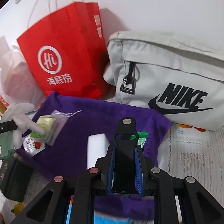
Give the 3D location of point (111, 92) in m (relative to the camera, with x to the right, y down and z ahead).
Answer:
(-0.002, -0.058, 0.341)

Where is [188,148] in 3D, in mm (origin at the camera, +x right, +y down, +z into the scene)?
(156, 73, 190)

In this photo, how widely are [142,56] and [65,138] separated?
245 millimetres

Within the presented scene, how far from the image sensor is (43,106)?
0.327m

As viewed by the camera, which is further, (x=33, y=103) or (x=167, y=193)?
(x=33, y=103)

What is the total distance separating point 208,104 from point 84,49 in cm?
27.9

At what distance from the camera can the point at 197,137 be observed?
7.87 inches

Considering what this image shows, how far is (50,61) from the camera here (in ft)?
0.826

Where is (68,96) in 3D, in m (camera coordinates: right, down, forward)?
(-0.128, -0.047, 0.322)

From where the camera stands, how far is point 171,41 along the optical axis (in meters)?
0.159

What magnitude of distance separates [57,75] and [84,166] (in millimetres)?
243

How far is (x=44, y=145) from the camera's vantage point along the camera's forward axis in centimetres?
25.3

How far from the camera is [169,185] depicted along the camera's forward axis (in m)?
0.053

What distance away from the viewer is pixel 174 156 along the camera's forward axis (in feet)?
0.613

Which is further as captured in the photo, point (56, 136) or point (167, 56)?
point (56, 136)

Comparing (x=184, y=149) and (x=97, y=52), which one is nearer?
(x=184, y=149)

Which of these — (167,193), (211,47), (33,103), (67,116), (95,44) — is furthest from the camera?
(33,103)

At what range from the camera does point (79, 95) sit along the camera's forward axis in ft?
1.058

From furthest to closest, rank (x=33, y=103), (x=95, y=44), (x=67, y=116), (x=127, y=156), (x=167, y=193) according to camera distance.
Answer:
(x=33, y=103) > (x=67, y=116) > (x=95, y=44) > (x=127, y=156) > (x=167, y=193)

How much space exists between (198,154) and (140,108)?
16.0cm

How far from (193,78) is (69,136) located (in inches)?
11.58

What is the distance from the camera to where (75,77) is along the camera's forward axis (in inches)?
10.92

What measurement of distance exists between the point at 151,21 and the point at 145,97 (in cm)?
22.4
